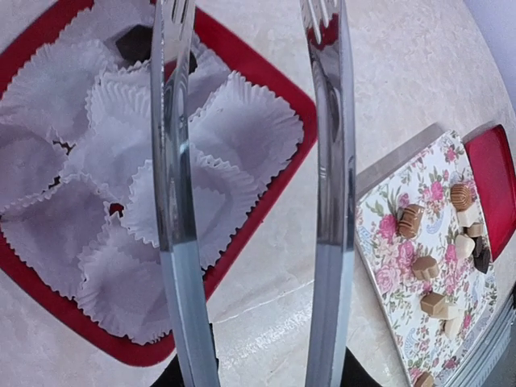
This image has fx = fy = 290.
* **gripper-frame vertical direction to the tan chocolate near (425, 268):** down
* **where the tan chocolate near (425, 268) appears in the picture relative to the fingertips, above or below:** above
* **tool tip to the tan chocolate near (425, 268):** 8.6 inches
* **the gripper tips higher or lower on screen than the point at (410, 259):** lower
